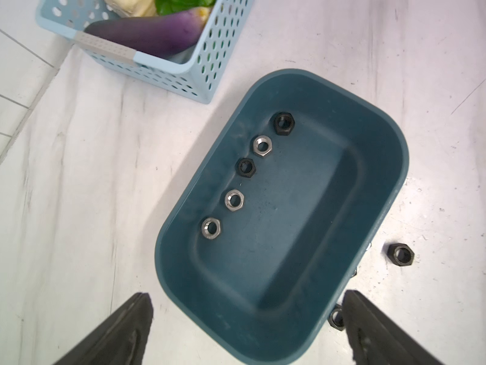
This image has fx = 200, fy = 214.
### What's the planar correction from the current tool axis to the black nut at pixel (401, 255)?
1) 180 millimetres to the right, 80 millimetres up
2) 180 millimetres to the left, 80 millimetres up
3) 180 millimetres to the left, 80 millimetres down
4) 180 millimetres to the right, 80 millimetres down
4

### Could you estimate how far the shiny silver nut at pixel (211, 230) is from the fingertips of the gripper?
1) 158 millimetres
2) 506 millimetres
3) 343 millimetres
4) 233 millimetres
1

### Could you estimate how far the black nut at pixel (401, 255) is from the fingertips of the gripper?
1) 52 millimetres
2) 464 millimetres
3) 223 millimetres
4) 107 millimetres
3

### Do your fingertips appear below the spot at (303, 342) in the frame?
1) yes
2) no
2

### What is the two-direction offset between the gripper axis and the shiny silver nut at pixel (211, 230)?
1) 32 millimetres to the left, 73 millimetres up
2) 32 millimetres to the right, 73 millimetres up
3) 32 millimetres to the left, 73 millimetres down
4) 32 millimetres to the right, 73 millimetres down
3

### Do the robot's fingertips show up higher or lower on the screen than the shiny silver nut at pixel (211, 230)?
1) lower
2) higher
1

